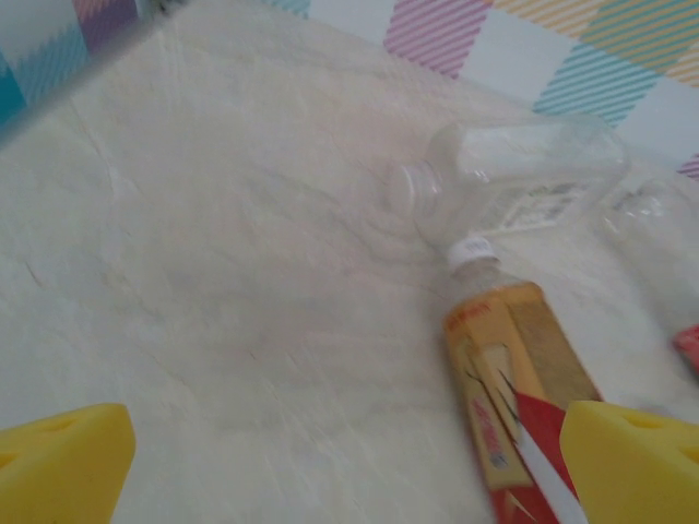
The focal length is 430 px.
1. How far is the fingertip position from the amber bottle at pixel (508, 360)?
6.2 inches
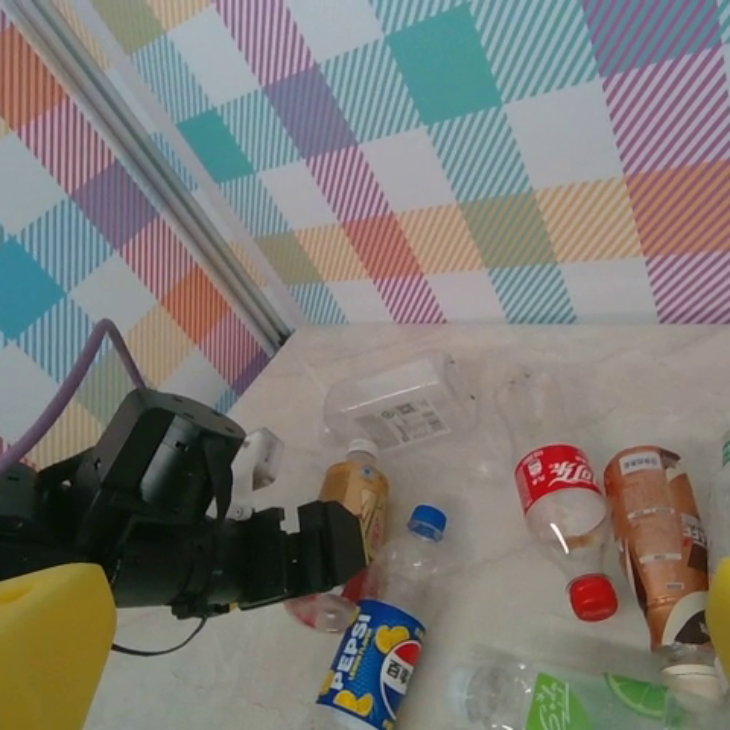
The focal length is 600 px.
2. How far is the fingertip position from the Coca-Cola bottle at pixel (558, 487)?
14.7 inches
